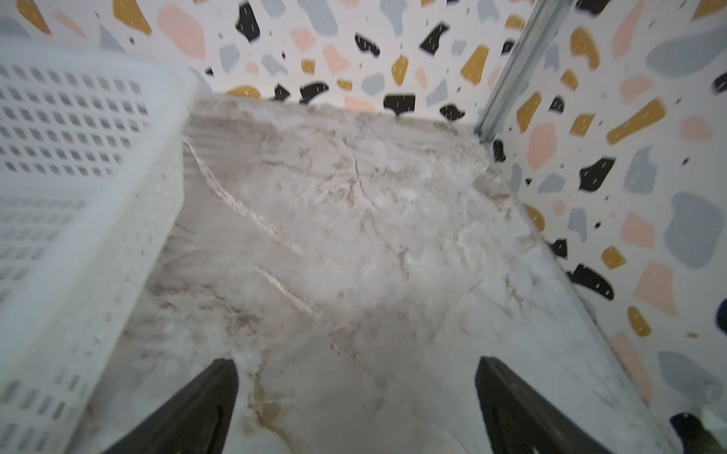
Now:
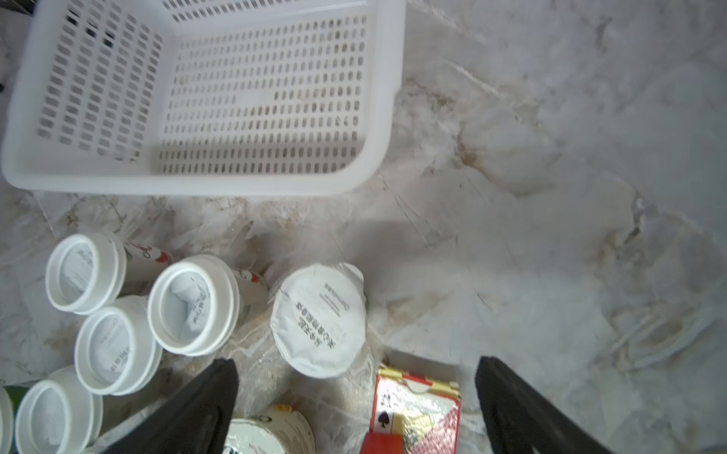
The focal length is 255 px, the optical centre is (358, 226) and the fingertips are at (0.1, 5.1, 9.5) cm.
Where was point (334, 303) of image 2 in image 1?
out of view
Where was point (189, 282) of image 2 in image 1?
out of view
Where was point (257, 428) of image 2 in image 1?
out of view
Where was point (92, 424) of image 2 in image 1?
out of view
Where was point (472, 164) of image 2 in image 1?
[271, 424]
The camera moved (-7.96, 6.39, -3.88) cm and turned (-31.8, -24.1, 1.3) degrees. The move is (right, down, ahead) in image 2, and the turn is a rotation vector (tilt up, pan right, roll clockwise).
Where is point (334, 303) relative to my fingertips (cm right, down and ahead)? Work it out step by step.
Same point in image 1: out of view, so can't triangulate
Estimated depth ≈ 18.1 cm
Right of the camera ≈ -1.7 cm
Down from the camera ≈ 5.1 cm
From the fingertips = (right, down, depth) − fingertips = (-1.7, 5.1, 18.1) − (0.1, 5.1, 9.5) = (-1.8, 0.0, 8.6) cm
Between the fingers? no
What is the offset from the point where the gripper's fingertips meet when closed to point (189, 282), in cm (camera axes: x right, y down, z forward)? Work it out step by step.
Same point in image 1: out of view, so can't triangulate
Estimated depth ≈ 20.7 cm
Right of the camera ≈ -13.7 cm
Down from the camera ≈ 4.2 cm
From the fingertips = (right, down, depth) − fingertips = (-13.7, 4.2, 20.7) − (0.1, 5.1, 9.5) = (-13.8, -0.9, 11.2) cm
Between the fingers? no
